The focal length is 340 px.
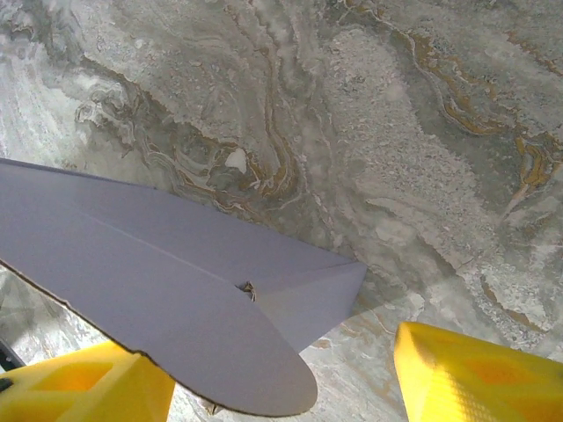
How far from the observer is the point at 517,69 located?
0.650 ft

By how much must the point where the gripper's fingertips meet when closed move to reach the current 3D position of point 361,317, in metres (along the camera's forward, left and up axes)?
(0.129, -0.050, -0.034)

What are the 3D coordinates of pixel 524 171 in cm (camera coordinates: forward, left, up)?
(19.2, -13.7, 2.2)

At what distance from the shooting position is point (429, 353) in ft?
0.241

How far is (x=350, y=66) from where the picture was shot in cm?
24.3

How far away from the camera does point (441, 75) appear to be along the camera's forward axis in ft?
0.710

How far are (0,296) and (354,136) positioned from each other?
17.52 inches

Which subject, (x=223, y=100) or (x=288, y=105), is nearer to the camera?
(x=288, y=105)

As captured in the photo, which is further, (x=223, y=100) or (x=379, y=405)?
(x=223, y=100)

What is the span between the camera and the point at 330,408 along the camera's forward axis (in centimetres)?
22.5

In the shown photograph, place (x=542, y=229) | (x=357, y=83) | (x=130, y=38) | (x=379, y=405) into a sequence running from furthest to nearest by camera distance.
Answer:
1. (x=130, y=38)
2. (x=357, y=83)
3. (x=379, y=405)
4. (x=542, y=229)

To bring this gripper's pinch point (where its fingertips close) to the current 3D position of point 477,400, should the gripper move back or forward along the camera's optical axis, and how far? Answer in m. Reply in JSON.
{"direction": "back", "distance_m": 0.036}

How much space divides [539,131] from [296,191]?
0.493 feet

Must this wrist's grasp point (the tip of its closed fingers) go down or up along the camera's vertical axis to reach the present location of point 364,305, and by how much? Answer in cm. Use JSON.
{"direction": "down", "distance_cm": 2.6}

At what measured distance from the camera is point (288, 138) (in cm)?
25.9

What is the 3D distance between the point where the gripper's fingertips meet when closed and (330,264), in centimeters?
10.8

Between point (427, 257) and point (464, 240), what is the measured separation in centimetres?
2.3

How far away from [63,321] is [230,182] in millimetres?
239

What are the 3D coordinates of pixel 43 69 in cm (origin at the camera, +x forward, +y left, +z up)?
(41.3, 29.0, 17.2)

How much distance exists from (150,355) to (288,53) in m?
0.248

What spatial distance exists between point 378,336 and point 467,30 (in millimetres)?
200

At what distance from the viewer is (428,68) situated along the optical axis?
0.722 ft

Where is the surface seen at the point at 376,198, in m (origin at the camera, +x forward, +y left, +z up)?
(0.226, -0.062, 0.009)

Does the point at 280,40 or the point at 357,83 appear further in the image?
the point at 280,40

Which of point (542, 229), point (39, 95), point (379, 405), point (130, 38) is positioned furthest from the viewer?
point (39, 95)

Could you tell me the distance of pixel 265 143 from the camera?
26.7cm

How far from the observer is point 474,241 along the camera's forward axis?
19.9cm
